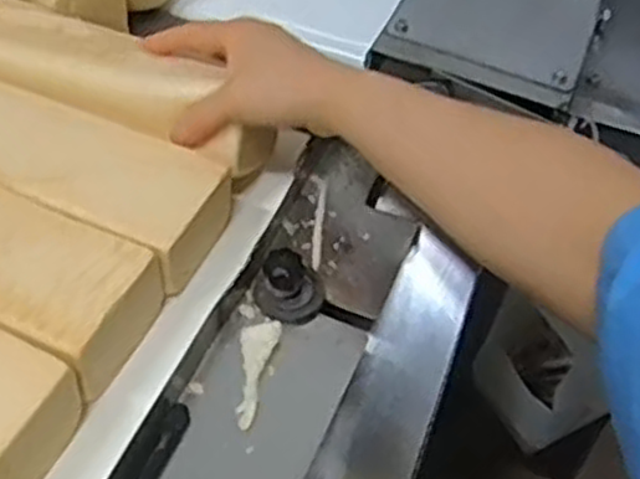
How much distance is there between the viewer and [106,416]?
0.468 m

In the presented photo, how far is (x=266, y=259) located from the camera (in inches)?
19.92

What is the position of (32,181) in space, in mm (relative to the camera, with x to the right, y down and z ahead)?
(-169, -34, 496)

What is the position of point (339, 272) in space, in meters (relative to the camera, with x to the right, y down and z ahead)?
(0.011, 0.020, 0.529)

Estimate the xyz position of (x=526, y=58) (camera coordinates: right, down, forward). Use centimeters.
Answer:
(14.6, -12.9, 62.5)

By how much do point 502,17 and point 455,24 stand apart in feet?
0.130

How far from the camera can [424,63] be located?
2.035ft

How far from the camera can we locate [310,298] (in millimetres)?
511

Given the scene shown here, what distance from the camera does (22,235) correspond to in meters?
0.468

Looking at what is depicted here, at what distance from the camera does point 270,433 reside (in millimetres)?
456

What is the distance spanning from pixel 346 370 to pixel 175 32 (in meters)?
0.245

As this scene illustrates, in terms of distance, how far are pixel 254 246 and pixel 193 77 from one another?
0.373ft

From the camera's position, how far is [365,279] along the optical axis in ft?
1.743

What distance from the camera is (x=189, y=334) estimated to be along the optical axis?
47.9cm

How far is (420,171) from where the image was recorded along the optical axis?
46.0 centimetres
